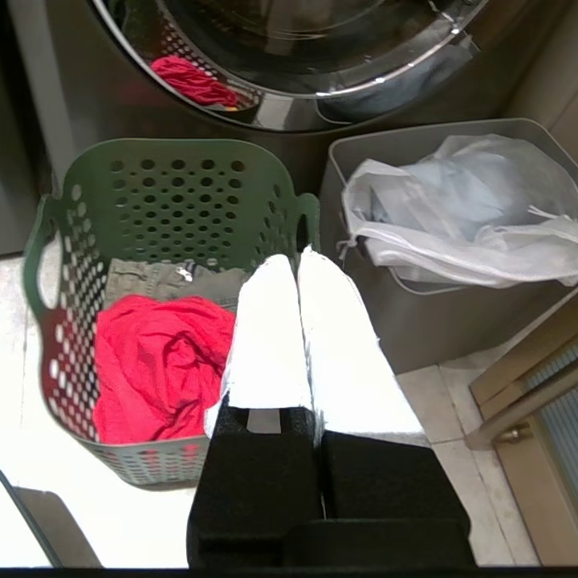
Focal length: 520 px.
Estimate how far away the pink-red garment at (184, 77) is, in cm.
62.9
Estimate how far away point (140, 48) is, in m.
0.572
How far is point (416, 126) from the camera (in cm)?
74.4
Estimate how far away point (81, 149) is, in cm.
68.3
